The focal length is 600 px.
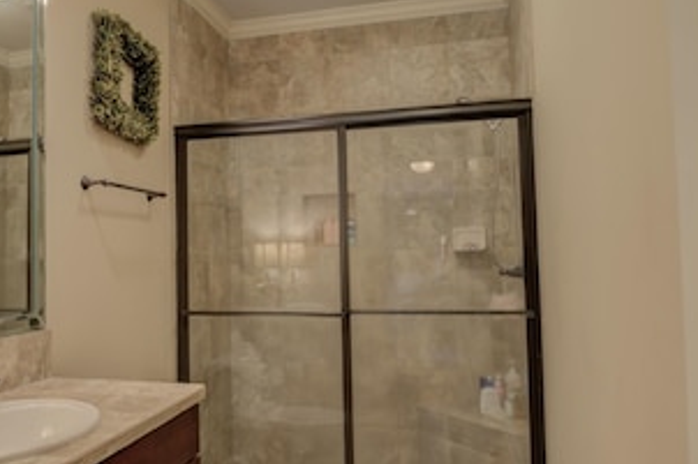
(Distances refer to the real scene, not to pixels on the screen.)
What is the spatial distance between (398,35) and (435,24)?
0.21 metres

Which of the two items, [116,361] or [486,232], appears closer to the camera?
[116,361]

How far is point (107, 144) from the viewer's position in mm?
2215

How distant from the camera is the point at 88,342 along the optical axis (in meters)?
2.05

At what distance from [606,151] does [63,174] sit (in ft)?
5.35

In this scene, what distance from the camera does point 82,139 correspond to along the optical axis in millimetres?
2045

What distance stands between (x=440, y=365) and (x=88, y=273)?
171cm

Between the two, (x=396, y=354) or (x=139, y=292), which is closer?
(x=139, y=292)

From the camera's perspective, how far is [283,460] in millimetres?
3034

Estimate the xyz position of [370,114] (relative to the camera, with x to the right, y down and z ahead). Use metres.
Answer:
(0.09, -0.56, 2.87)

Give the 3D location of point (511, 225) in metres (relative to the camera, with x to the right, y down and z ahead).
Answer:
(0.72, -0.03, 2.82)

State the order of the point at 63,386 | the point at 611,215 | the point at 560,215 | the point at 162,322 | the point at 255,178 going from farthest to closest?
1. the point at 255,178
2. the point at 162,322
3. the point at 560,215
4. the point at 63,386
5. the point at 611,215

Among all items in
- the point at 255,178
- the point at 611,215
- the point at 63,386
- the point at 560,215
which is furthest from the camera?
the point at 255,178

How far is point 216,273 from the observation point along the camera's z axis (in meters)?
3.06

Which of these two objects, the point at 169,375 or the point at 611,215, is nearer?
the point at 611,215

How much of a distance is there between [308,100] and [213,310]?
52.6 inches

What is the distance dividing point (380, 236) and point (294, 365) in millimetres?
791

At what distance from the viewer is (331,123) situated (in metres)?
2.93

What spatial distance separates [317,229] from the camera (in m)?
3.09

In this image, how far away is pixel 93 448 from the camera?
1.20 meters

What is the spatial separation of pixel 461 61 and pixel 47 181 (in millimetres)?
2323

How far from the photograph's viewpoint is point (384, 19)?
133 inches

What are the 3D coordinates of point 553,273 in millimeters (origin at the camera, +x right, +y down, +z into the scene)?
(732, 150, 2293)
